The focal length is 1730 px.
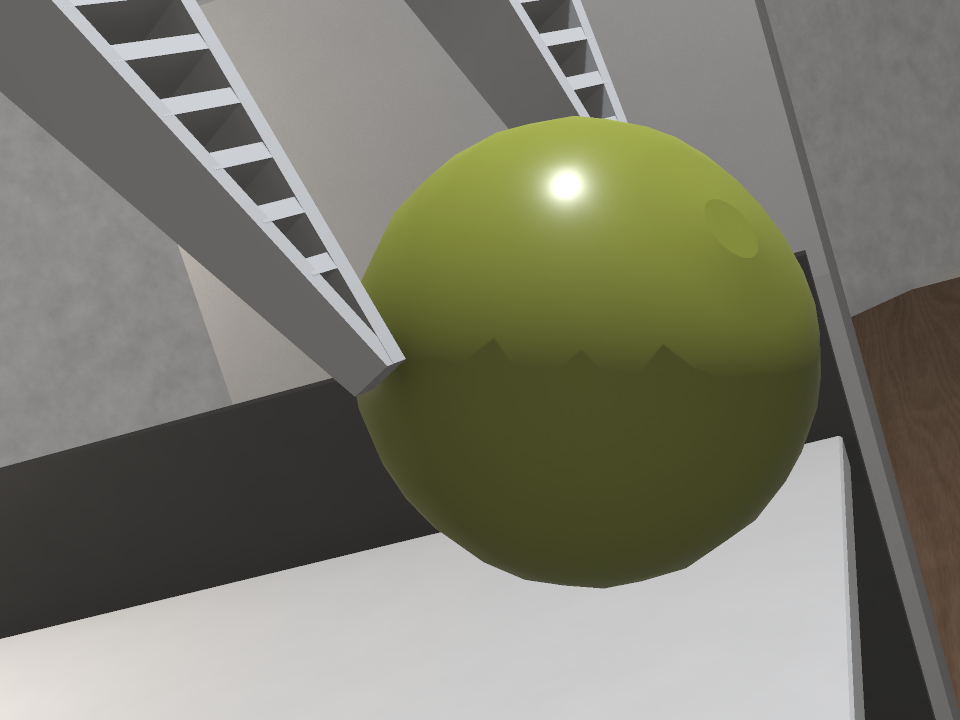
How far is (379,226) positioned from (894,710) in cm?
57.2

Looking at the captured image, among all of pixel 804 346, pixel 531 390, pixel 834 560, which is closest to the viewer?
pixel 531 390

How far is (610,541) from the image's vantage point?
27.7cm

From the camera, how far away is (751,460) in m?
0.277

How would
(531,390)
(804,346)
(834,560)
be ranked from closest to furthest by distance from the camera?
(531,390) → (804,346) → (834,560)

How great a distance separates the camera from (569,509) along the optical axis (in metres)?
0.272

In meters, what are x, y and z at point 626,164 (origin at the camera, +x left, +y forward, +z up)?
(-0.024, 0.279, 0.032)

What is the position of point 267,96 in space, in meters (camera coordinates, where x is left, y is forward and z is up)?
(0.176, 1.430, 0.218)

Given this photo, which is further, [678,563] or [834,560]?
[834,560]

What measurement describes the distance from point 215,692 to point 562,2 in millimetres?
907

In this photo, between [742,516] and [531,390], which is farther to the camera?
[742,516]

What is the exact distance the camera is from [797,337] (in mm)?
283

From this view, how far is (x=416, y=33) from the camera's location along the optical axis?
4.573 feet

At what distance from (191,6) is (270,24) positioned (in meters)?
1.161

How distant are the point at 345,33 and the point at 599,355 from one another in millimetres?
1179

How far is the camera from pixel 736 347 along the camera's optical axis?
271 mm

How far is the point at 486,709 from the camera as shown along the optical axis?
101.1 centimetres

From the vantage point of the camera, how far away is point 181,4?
0.920ft

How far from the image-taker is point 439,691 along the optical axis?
1.063 metres

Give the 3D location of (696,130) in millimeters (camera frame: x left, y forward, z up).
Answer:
(-172, 1370, 182)

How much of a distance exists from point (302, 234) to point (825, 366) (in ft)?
3.554

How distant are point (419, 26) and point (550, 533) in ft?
3.793

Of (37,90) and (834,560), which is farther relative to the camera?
(834,560)
